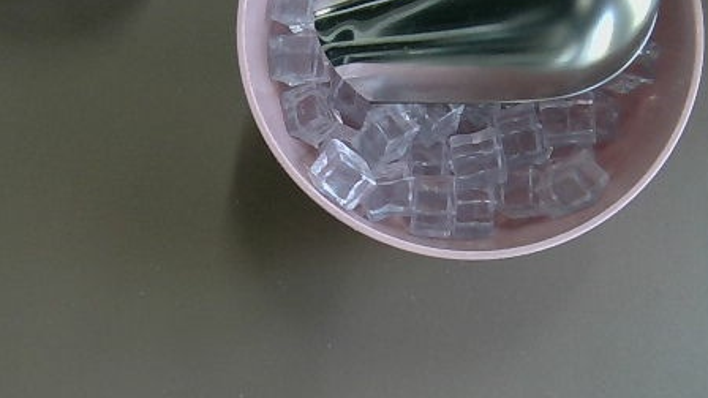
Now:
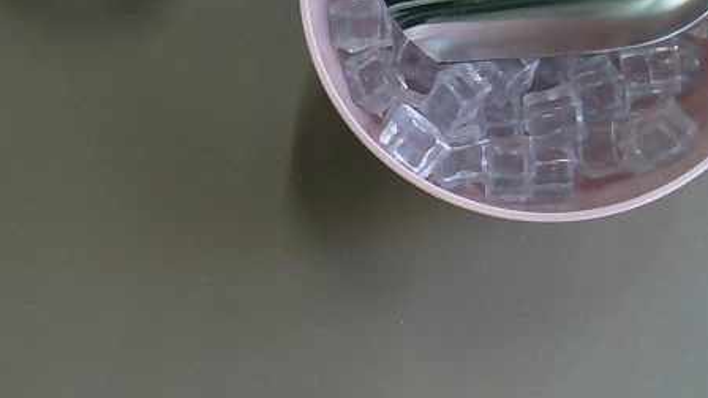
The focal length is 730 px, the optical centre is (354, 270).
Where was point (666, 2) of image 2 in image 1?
[582, 59]
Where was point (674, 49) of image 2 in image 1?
[589, 103]
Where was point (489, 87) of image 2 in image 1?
[417, 128]
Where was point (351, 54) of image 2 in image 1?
[290, 87]
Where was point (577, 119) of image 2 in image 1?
[498, 163]
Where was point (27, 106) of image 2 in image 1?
out of view
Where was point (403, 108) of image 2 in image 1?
[334, 142]
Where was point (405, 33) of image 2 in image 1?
[337, 72]
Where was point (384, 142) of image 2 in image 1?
[315, 174]
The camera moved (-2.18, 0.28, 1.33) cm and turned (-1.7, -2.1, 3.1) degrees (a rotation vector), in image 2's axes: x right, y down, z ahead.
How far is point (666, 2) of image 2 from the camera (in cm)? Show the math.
Match in image 1: (582, 59)
Lens distortion: small
With the camera's turn undone = (582, 59) rotated by (1.7, 2.1, -3.1) degrees = (601, 20)
Shift in x = 601 - 666 = -65 px
Pixels from centre = 601 - 354 = 247 px
Depth = (focal length * move right - pixels from centre * move ahead) / shift = (730 * (-2.18) - 247 * 1.33) / (-65) = (-1591.4 - 328.51) / (-65) = -1919.91 / (-65) = 29.5 cm
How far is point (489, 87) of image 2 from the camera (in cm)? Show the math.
Match in image 1: (417, 128)
Lens distortion: small
With the camera's turn undone = (417, 128) rotated by (1.7, 2.1, -3.1) degrees = (436, 101)
Shift in x = 436 - 489 = -53 px
Pixels from centre = 436 - 354 = 82 px
Depth = (focal length * move right - pixels from centre * move ahead) / shift = (730 * (-2.18) - 82 * 1.33) / (-53) = (-1591.4 - 109.06) / (-53) = -1700.46 / (-53) = 32.1 cm
